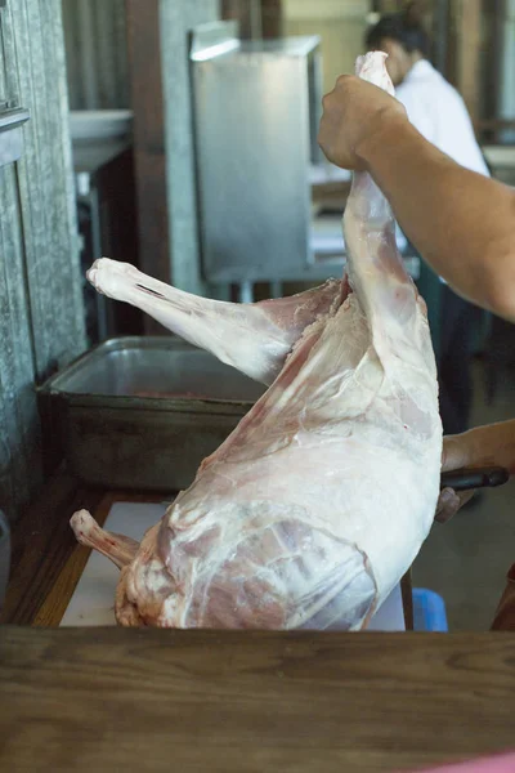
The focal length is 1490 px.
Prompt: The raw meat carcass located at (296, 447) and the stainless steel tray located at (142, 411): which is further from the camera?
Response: The stainless steel tray

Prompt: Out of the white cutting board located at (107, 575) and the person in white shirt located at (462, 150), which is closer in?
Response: The white cutting board

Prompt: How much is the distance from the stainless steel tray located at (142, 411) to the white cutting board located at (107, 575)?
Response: 0.3 m

